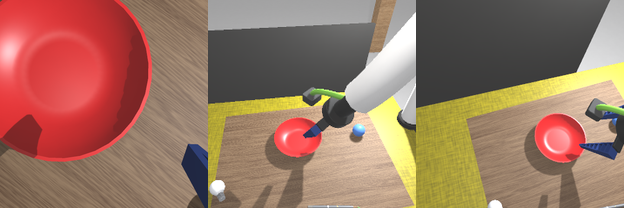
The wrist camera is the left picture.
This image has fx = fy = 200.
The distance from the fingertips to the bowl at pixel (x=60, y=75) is 0.121 metres.
